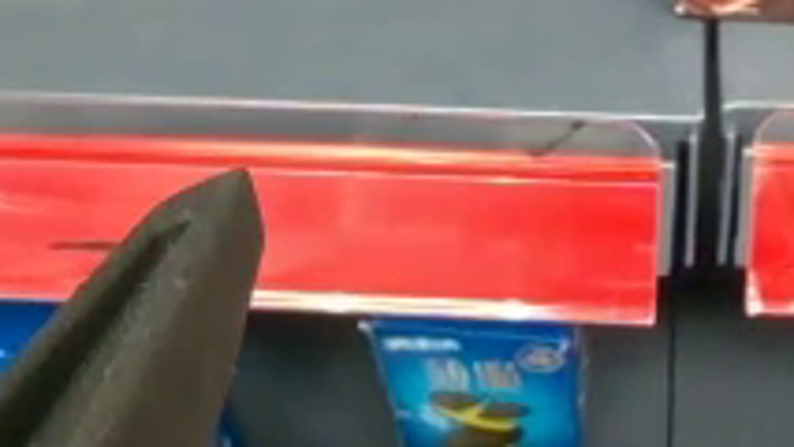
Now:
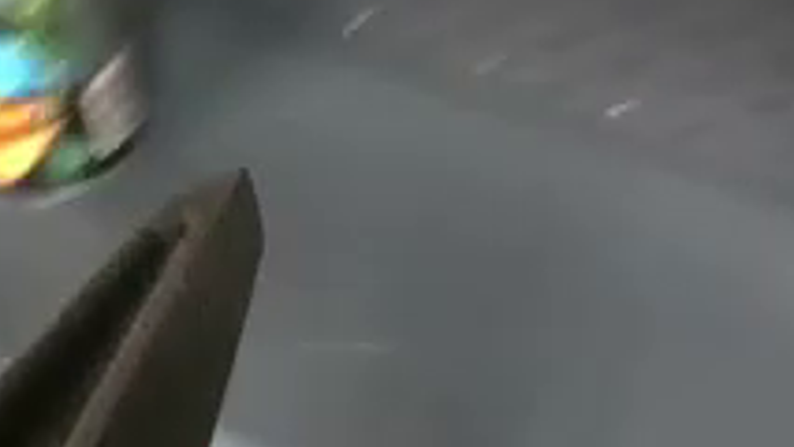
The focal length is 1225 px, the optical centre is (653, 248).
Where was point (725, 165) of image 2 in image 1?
out of view
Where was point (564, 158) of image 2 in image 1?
out of view
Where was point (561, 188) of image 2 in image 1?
out of view
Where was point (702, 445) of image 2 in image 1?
out of view
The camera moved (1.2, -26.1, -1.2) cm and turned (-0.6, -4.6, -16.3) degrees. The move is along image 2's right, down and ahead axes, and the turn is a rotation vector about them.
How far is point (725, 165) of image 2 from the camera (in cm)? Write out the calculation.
Same point in image 1: out of view, so can't triangulate
Depth ≈ 43.8 cm
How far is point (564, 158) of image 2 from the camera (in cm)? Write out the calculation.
Same point in image 1: out of view, so can't triangulate
Depth ≈ 45.5 cm
